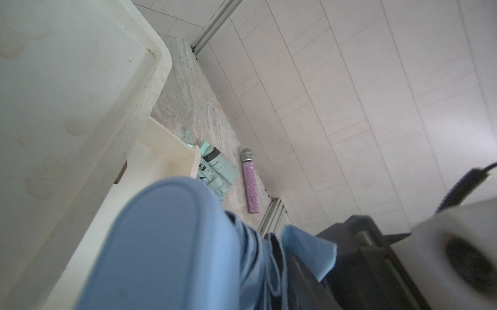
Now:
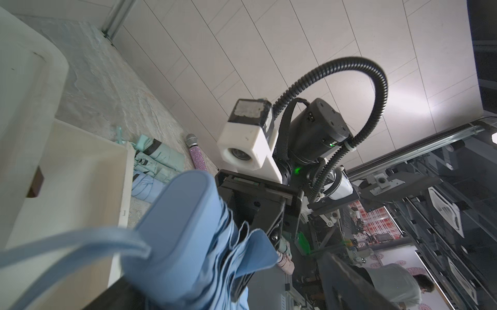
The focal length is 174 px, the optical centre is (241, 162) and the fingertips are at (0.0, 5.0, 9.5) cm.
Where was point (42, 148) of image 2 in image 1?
[136, 137]
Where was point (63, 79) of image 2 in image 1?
[166, 76]
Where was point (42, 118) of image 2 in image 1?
[142, 109]
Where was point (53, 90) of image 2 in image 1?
[156, 84]
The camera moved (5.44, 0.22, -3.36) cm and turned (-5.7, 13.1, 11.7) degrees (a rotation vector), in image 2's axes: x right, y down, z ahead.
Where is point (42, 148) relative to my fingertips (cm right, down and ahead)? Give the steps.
In image 1: (136, 137)
Lens distortion: small
Corrected for the turn = (136, 137) rotated by (5.7, -13.1, -11.7) degrees = (64, 144)
Disparity in x = 64 - 42 = 22 px
Pixels from centre = 64 - 241 = -177 px
Depth = (focal length · move right - pixels from centre · move ahead) / disparity = (174 · 5.44 - (-177) · (-3.36)) / 22 = (946.56 - 594.72) / 22 = 351.84 / 22 = 16.0 cm
Right of the camera = (x - centre x) · depth / focal length = (42 - 241) · 16.0 / 174 = -18.3 cm
Down from the camera = (y - centre y) · depth / focal length = (148 - 162) · 16.0 / 174 = -1.3 cm
From the fingertips = (right, down, depth) - fingertips = (-18.3, -1.3, 16.0) - (0.0, 5.0, 9.5) = (-18.3, -6.3, 6.5) cm
Between the fingers? no
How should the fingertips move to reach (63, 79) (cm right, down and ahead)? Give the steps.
In image 1: (166, 76)
Lens distortion: small
Corrected for the turn = (166, 76) rotated by (5.7, -13.1, -11.7) degrees = (84, 63)
Disparity in x = 84 - 63 = 21 px
Pixels from centre = 84 - 241 = -157 px
Depth = (focal length · move right - pixels from centre · move ahead) / disparity = (174 · 5.44 - (-157) · (-3.36)) / 21 = (946.56 - 527.52) / 21 = 419.04 / 21 = 20.0 cm
Right of the camera ≈ -20.5 cm
Down from the camera ≈ -9.1 cm
From the fingertips = (right, down, depth) - fingertips = (-20.5, -9.1, 20.0) - (0.0, 5.0, 9.5) = (-20.5, -14.1, 10.5) cm
Between the fingers? no
